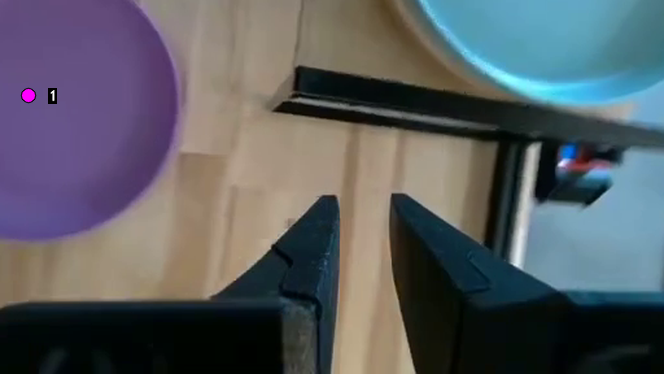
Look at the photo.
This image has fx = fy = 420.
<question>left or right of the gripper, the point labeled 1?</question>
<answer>I'm going with left.</answer>
